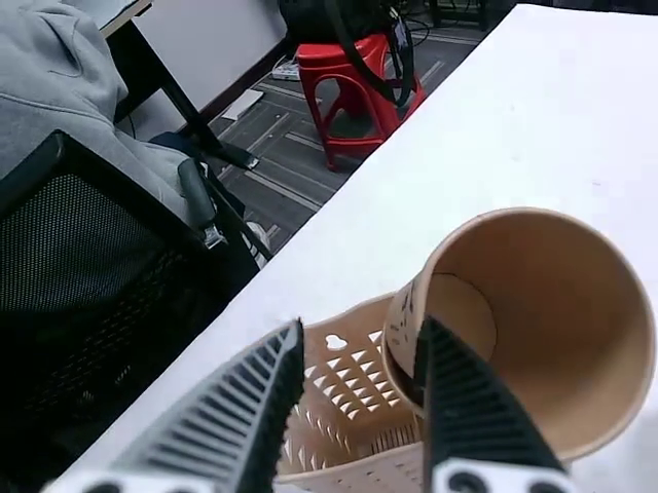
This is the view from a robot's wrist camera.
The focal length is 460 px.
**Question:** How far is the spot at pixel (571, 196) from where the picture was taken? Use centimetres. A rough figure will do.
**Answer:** I'd say 41 cm.

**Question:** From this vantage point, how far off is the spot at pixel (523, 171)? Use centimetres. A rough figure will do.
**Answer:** Roughly 44 cm from the viewpoint.

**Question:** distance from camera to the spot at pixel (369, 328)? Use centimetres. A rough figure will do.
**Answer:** Maybe 25 cm.

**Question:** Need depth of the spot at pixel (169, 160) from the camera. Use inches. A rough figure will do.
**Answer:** It's roughly 34 in from the lens.

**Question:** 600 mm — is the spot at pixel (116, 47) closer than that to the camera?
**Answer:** No.

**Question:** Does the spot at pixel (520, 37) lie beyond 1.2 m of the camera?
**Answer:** No.

